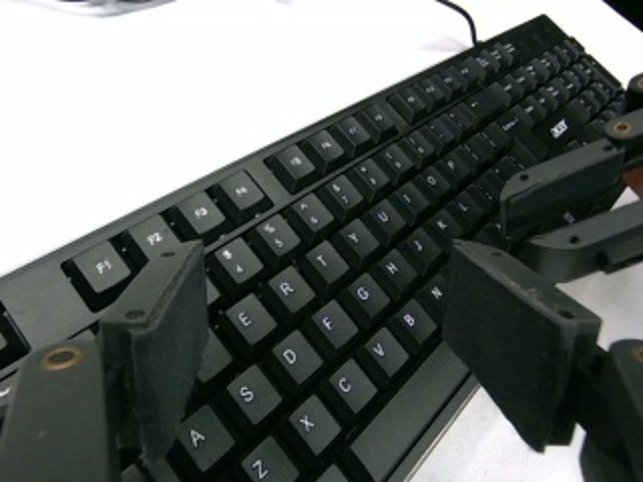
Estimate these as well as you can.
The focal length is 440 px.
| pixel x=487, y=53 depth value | 11.1 inches |
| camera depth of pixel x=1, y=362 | 4.4 inches |
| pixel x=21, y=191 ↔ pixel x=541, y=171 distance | 7.5 inches |
